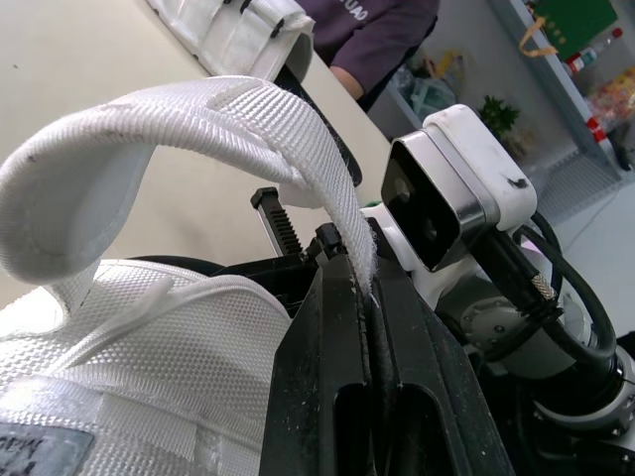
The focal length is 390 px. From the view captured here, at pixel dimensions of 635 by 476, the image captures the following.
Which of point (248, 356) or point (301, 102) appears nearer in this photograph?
point (301, 102)

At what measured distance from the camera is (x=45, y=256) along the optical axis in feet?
0.24

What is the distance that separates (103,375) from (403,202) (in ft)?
0.36

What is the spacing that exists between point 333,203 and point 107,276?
6.4 cm

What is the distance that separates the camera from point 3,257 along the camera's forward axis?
67 mm

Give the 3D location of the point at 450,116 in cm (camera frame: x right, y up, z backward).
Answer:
(4.5, 4.2, -13.1)

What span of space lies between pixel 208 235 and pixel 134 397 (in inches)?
5.63

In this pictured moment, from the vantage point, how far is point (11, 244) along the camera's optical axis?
0.06 metres

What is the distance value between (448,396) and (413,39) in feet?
2.94

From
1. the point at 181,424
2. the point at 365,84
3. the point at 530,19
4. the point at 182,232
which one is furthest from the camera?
the point at 530,19

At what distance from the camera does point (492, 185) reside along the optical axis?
12.1 centimetres

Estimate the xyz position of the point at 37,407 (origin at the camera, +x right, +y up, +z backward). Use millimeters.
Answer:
(-53, -32, -73)

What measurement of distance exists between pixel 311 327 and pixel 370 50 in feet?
2.76

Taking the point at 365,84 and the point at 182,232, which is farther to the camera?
the point at 365,84

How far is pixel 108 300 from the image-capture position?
95 millimetres

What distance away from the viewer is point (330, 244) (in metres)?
0.15

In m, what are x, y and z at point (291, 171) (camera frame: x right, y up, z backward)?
(-0.005, 0.012, -0.068)

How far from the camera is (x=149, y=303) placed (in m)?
0.10

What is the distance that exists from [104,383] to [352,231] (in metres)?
0.06

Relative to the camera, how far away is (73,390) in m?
0.08

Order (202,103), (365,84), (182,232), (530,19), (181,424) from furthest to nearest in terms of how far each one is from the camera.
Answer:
1. (530,19)
2. (365,84)
3. (182,232)
4. (181,424)
5. (202,103)

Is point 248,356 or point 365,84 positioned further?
point 365,84

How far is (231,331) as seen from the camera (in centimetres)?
11.0
